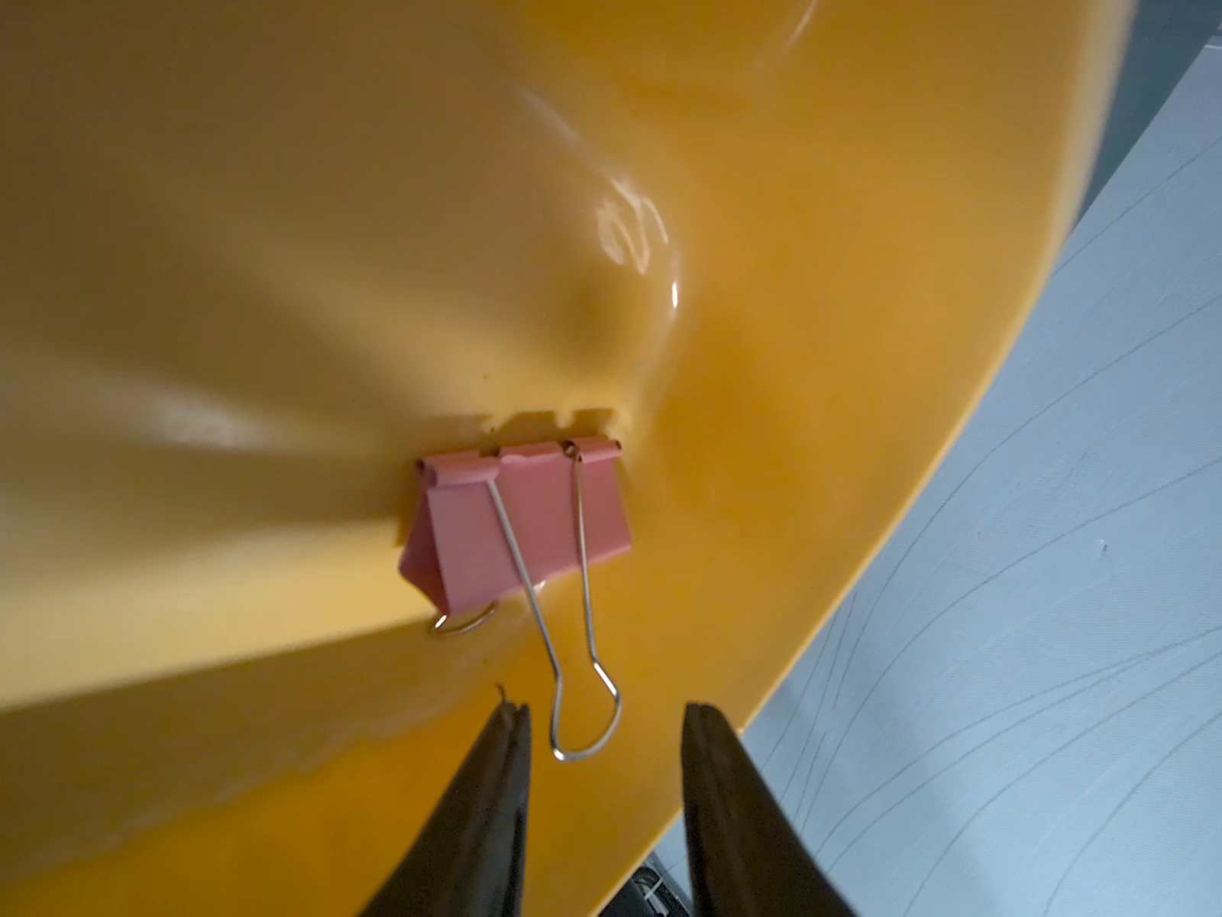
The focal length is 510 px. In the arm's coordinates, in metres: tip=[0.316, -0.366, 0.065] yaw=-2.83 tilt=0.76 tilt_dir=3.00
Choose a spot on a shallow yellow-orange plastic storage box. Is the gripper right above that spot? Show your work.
Shallow yellow-orange plastic storage box: pixel (202, 277)
Spot straight below the gripper: (479, 558)
Gap right in the picture: about -0.022 m
Gap up in the picture: about 0.073 m
Picture right, in the arm's axes = (cos(yaw), sin(yaw)) = (cos(-2.83), sin(-2.83)) = (-0.952, -0.307)
Picture up, in the arm's axes = (-sin(yaw), cos(yaw)) = (0.307, -0.952)
Move = gap right * picture right + gap up * picture up = -0.022 * (-0.952, -0.307) + 0.073 * (0.307, -0.952) = (0.043, -0.063) m
Goal = tip + move = (0.316, -0.366) + (0.043, -0.063) = (0.359, -0.429) m
Distance to move = sqrt(0.043^2 + (-0.063)^2) = 0.076 m
Lined up (within 0.02 m)? 0.076 >= 0.02, so no
